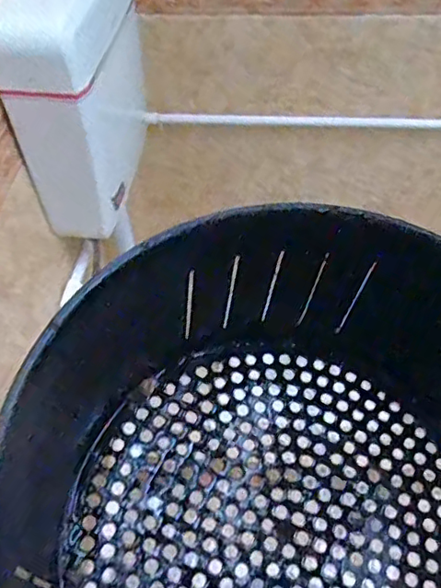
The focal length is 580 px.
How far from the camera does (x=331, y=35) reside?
1.160m

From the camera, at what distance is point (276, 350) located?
0.279 m

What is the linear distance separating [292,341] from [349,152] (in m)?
1.127

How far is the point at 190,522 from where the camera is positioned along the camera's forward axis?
0.769 ft

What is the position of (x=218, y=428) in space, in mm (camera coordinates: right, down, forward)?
(-1, 60, 256)

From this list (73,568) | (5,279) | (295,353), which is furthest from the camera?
(5,279)

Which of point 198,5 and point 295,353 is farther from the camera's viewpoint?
point 198,5

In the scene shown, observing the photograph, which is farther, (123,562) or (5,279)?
(5,279)

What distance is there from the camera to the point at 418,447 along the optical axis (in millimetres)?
258

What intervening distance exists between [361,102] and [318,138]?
0.121 m

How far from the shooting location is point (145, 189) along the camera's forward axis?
1.445m

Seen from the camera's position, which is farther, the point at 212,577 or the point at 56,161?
the point at 56,161

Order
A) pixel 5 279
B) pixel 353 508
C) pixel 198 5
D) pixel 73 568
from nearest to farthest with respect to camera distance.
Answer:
pixel 73 568, pixel 353 508, pixel 5 279, pixel 198 5

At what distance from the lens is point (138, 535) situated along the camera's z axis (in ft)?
0.755

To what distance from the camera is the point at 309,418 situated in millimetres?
262

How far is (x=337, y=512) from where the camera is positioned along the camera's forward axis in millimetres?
242

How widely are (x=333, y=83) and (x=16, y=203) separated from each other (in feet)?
2.290

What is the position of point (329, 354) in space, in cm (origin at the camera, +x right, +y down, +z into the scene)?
(5.3, 3.0, 27.8)

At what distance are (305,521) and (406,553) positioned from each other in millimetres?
45

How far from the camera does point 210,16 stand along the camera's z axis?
116.4 cm

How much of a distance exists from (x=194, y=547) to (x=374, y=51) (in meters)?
1.153

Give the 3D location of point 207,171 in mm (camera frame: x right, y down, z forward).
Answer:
(-29, -294, 1427)

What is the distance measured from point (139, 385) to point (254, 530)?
80 mm
